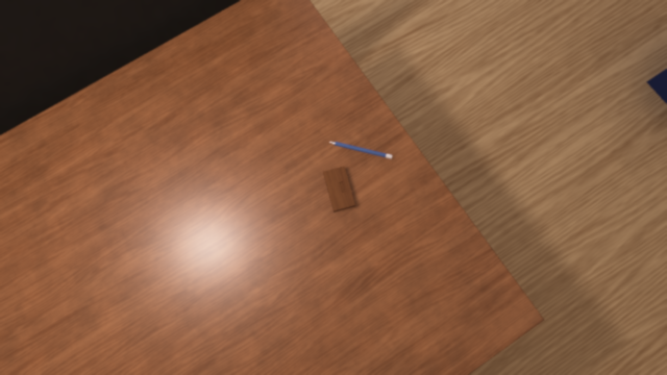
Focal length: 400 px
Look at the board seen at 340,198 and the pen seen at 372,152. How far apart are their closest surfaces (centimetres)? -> 4
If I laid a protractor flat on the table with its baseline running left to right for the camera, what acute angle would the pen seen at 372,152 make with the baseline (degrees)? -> 15
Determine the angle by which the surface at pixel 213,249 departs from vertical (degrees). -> 90
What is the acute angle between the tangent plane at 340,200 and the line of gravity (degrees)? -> 90
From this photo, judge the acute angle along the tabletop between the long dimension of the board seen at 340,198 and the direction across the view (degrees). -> 75
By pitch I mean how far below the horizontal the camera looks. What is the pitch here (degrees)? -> 77
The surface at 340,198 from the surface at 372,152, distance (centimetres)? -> 11
